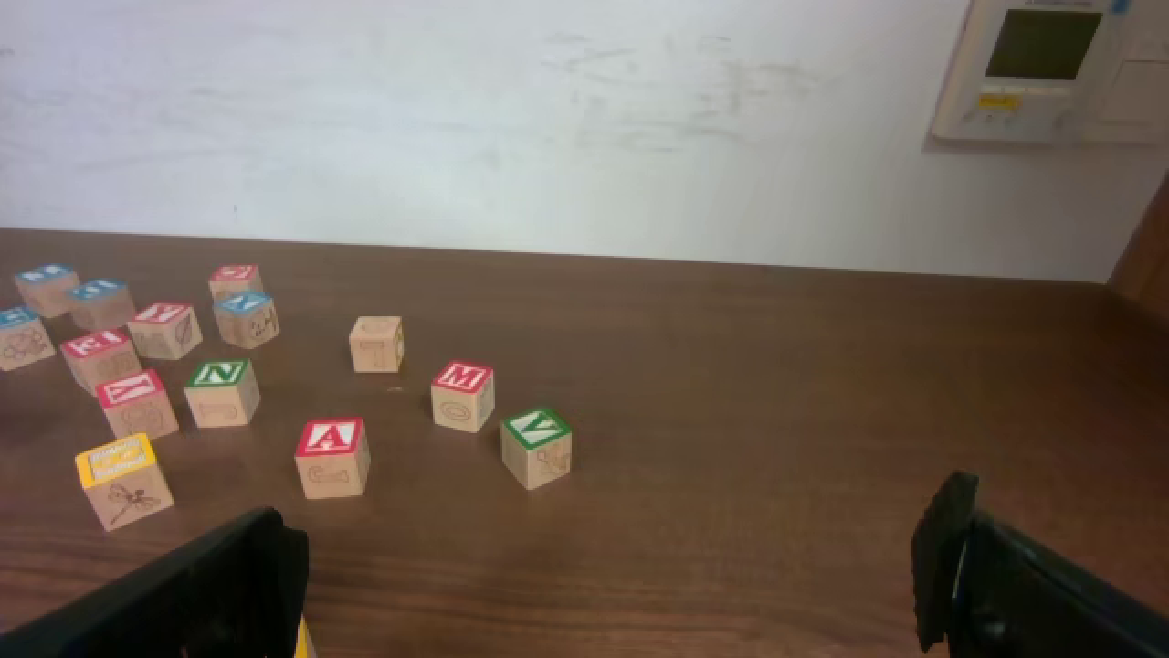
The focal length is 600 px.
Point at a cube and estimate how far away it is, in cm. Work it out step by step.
Location: (534, 432)
Edges: (525, 414), (550, 481)
Apparent size = √((550 − 525)² + (481 − 414)²) = 72 px
True size ≈ 4.0 cm
Distance = focal length × true size / apparent size = 600 × 4.0 / 72 = 33.3 cm
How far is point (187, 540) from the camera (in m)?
0.294
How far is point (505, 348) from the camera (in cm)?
46.1
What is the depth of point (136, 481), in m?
0.294
